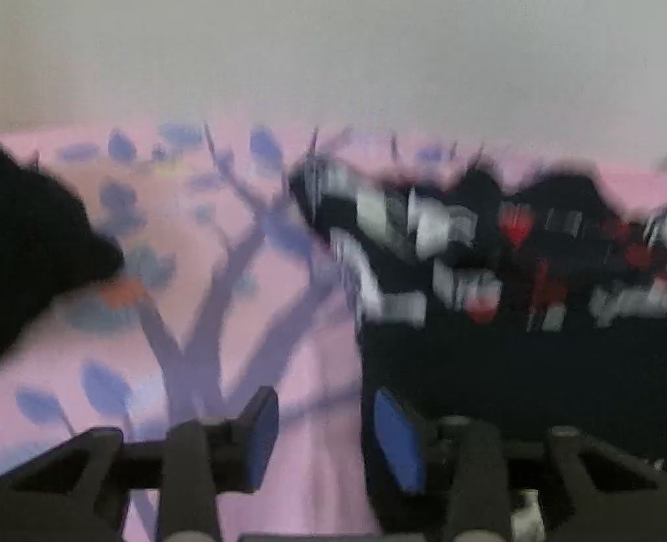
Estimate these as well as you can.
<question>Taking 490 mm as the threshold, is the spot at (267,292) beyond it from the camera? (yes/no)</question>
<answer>No</answer>
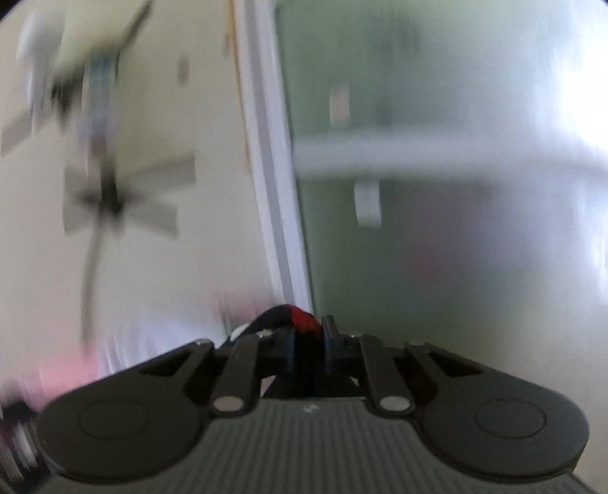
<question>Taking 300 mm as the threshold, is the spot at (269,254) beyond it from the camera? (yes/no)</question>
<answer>Yes</answer>
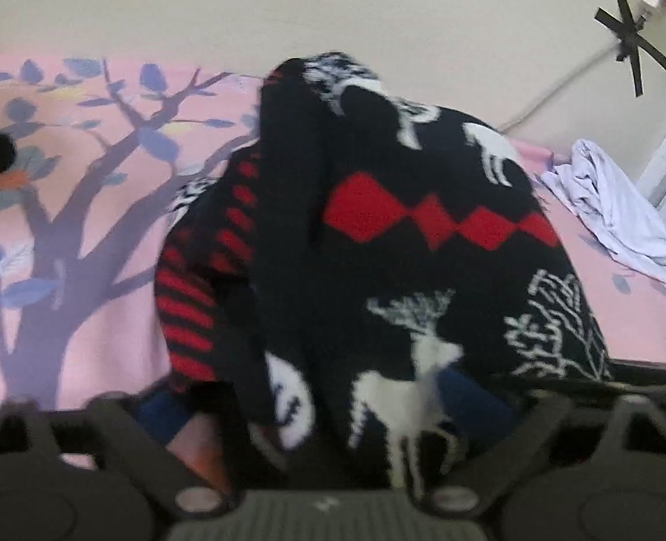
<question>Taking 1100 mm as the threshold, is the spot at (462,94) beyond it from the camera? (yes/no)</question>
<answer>No</answer>
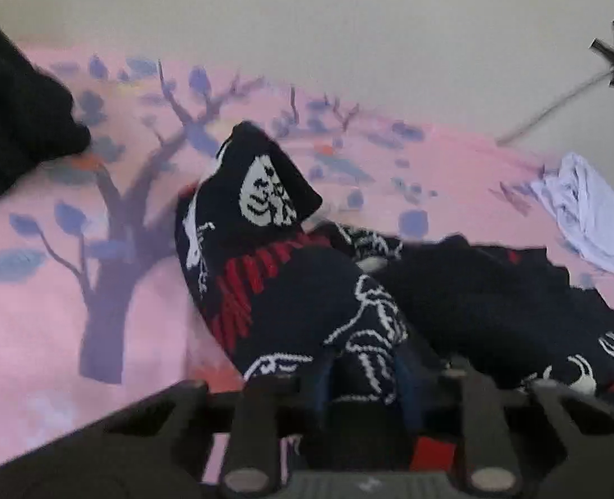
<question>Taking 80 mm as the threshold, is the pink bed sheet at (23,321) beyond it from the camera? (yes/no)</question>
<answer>Yes</answer>
